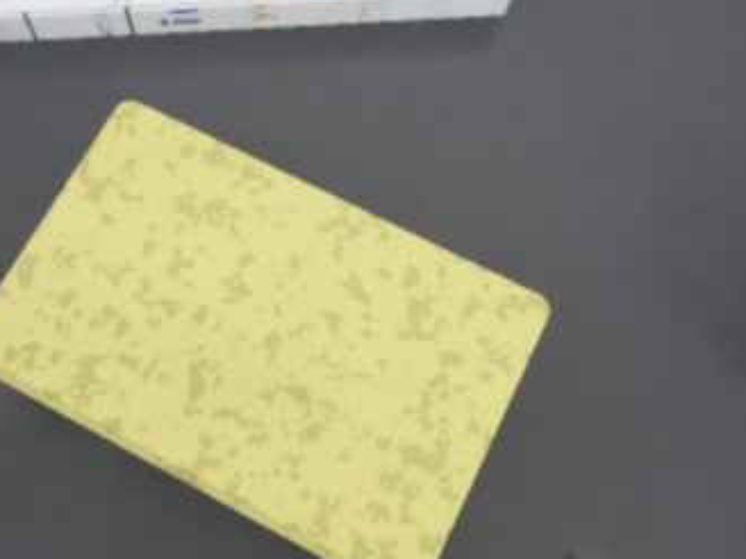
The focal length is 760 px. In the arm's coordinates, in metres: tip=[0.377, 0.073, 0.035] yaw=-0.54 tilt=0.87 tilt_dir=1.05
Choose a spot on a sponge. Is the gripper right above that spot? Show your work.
Sponge: at (264, 344)
Where the gripper would land if it went straight down: (264, 546)
Error right in the picture ≈ 0.001 m
Error up in the picture ≈ 0.038 m
Picture right, in the arm's axes = (cos(yaw), sin(yaw)) = (cos(-0.54), sin(-0.54)) = (0.858, -0.514)
Picture up, in the arm's axes = (-sin(yaw), cos(yaw)) = (0.514, 0.858)
Move = error right · picture right + error up · picture up = 0.001 · (0.858, -0.514) + 0.038 · (0.514, 0.858) = (0.020, 0.032) m
Target = tip + move = (0.377, 0.073) + (0.020, 0.032) = (0.397, 0.105) m
Distance to move = √(0.020² + 0.032²) = 0.038 m
Lined up (within 0.02 m)? 0.038 ≥ 0.02, so no
